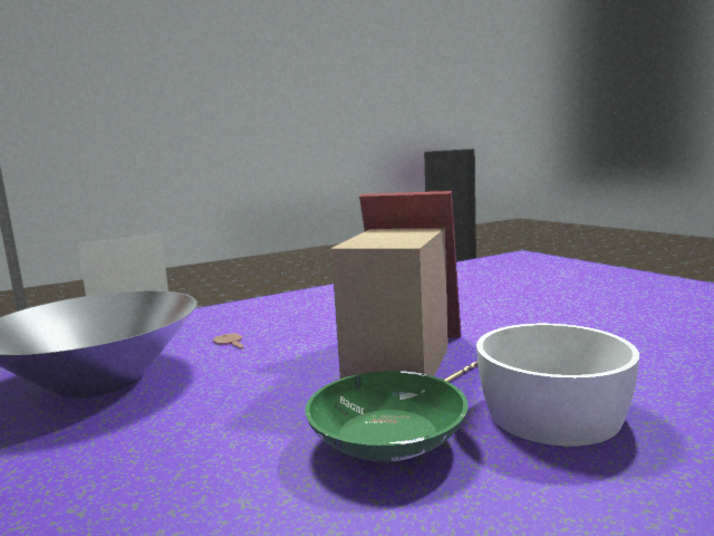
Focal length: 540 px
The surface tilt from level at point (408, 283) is 90°.
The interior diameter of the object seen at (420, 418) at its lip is 0.10 meters.
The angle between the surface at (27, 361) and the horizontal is 50°.
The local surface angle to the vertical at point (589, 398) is 5°.
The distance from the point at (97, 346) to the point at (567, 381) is 0.32 meters.
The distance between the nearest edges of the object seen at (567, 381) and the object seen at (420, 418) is 0.02 meters.
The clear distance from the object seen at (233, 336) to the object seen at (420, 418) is 0.18 meters.
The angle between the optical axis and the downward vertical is 78°.
